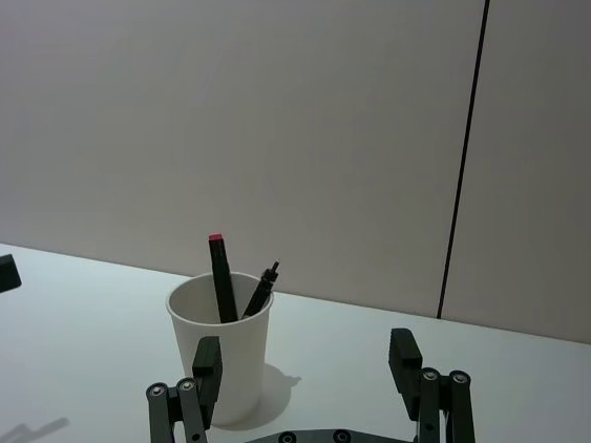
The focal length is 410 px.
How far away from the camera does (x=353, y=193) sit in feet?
1.677

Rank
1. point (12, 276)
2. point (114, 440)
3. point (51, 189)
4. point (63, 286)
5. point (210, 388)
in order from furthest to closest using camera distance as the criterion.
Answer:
point (51, 189) → point (63, 286) → point (114, 440) → point (12, 276) → point (210, 388)

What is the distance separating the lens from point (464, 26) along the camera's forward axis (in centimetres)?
41.7

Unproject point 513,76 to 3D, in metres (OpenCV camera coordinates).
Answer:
(0.222, -0.148, 0.418)

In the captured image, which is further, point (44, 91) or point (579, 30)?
point (44, 91)

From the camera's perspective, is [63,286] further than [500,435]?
Yes

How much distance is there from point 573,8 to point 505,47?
0.062 meters

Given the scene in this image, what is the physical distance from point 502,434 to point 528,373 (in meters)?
0.102

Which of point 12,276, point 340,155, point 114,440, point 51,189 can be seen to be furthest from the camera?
point 51,189

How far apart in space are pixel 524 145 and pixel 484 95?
0.225ft

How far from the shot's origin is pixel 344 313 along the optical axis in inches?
21.28

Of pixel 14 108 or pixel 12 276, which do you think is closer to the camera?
pixel 12 276

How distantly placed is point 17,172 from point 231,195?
367 millimetres

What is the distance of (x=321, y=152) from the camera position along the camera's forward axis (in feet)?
1.658

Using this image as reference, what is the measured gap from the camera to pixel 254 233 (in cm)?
57.1

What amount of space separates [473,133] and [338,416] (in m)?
0.324

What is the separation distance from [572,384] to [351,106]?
0.381m

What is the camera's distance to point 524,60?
0.410m

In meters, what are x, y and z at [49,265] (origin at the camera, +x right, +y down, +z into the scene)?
(-0.381, 0.068, 0.637)

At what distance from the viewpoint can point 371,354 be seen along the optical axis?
1.523 feet

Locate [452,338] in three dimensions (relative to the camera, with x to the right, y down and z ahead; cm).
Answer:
(18.9, 14.1, 49.4)

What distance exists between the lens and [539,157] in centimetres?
43.6

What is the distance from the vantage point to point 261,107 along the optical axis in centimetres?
50.8
